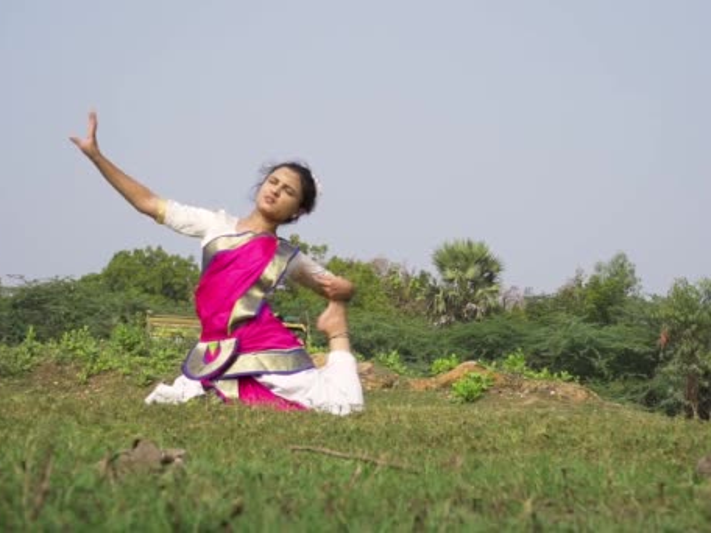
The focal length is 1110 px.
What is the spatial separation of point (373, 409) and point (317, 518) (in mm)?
4417

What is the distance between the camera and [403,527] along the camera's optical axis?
2627 millimetres

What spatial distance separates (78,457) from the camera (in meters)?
3.53

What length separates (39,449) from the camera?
3704 mm

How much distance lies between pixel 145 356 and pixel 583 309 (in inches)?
860

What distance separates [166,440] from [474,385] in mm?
10584

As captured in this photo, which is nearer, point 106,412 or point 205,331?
point 106,412

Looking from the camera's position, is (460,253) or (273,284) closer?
(273,284)

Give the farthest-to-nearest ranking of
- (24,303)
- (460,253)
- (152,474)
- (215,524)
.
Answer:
(460,253)
(24,303)
(152,474)
(215,524)

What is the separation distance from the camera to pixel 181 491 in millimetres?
2777

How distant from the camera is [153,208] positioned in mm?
7725

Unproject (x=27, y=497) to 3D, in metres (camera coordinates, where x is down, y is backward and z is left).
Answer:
(0.52, -2.53, 0.74)

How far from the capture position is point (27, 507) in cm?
248

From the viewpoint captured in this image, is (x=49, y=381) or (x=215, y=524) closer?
(x=215, y=524)

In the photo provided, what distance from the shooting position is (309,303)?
3483 cm

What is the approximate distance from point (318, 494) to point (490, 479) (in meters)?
0.88

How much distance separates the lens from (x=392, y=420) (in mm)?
6087

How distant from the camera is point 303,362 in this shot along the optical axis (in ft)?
25.3

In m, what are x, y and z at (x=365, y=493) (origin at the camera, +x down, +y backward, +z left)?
(0.64, -3.12, -0.03)

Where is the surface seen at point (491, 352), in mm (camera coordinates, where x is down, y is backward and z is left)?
(2221, -28384, -3499)

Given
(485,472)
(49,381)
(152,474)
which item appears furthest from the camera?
(49,381)

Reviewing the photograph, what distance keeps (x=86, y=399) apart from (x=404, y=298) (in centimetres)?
4399

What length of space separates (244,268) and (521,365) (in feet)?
43.2
